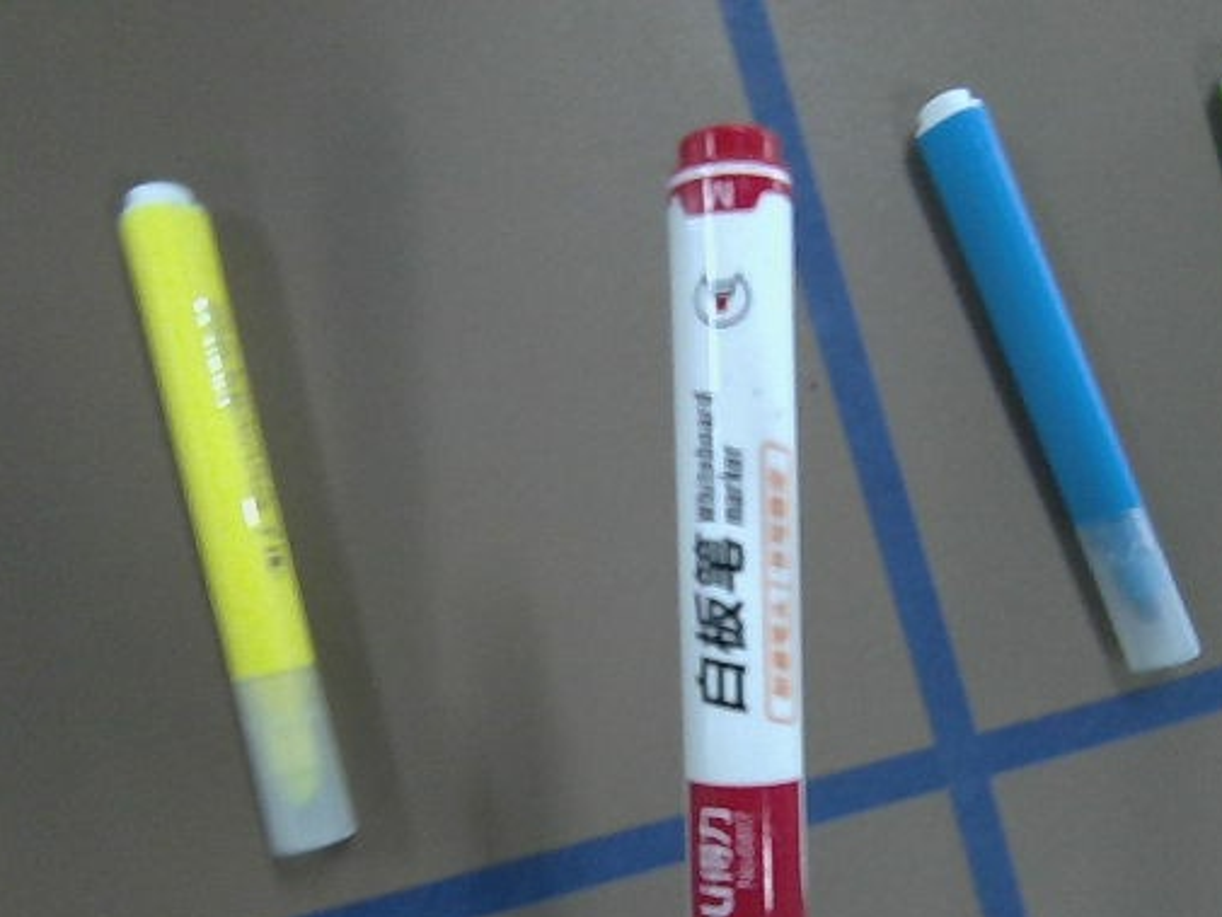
If the photo is flipped horizontally, on which side of the blue pen at [957, 134] would the red pen at [731, 192] appear: right or left? right
Moving from the blue pen at [957, 134] to the red pen at [731, 192], does the horizontal pixel coordinate increase? no
